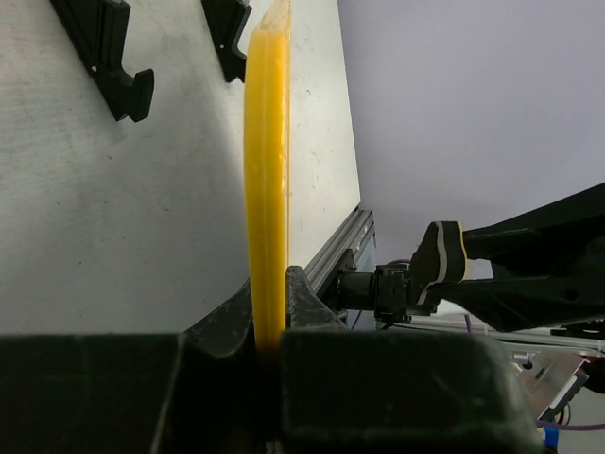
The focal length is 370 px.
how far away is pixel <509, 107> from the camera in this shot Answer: approx. 673 millimeters
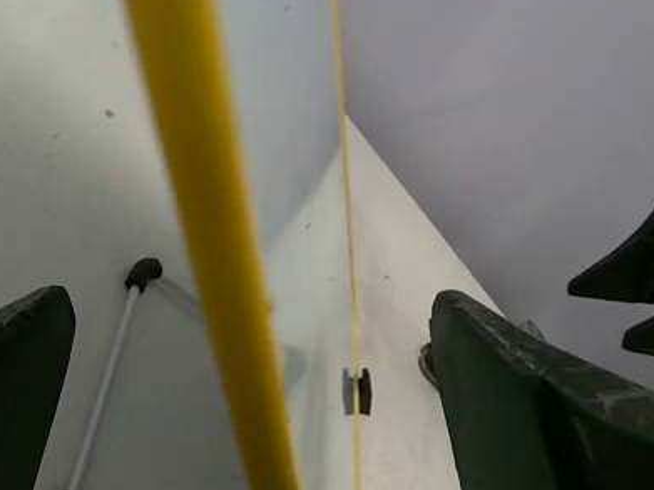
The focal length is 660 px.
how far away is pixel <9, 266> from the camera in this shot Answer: approx. 272 millimeters
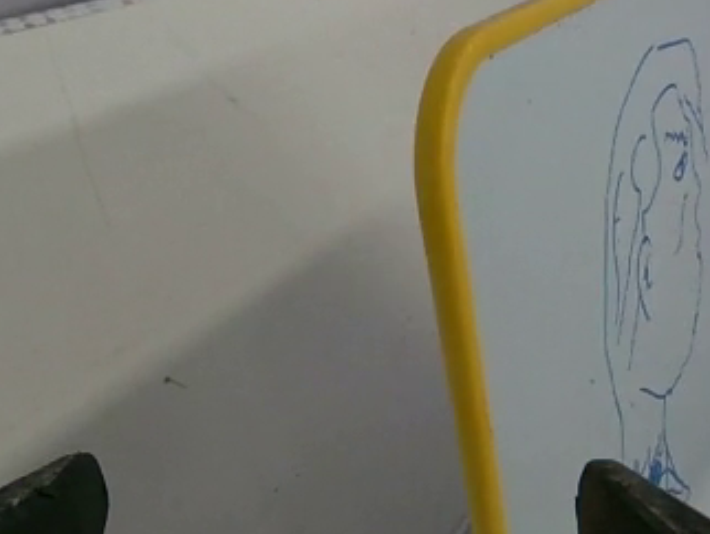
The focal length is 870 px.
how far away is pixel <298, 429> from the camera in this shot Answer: approx. 383 millimeters
